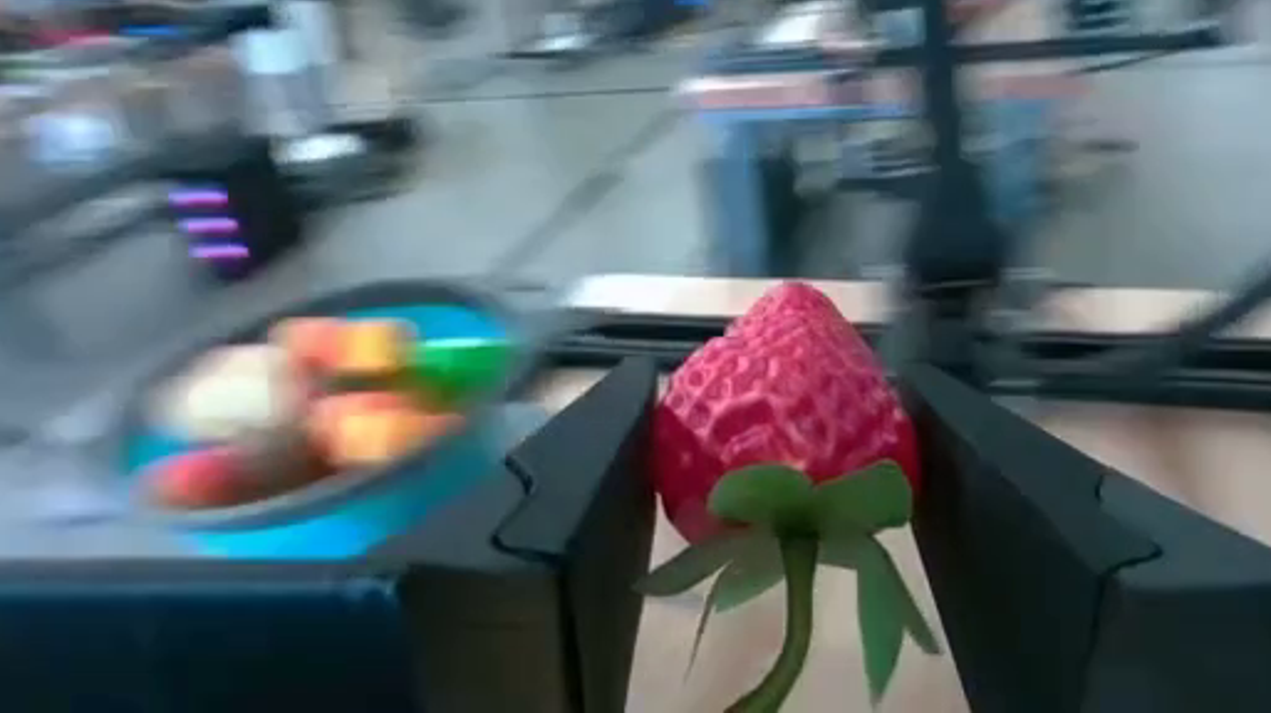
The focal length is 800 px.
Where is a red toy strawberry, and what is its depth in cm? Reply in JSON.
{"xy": [784, 464], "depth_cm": 8.4}
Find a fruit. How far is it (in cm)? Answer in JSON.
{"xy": [370, 427], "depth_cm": 33.7}
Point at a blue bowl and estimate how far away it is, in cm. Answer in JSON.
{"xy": [333, 518], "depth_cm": 32.6}
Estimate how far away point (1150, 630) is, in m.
0.055
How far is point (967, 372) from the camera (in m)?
0.639
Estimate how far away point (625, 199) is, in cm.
358.5
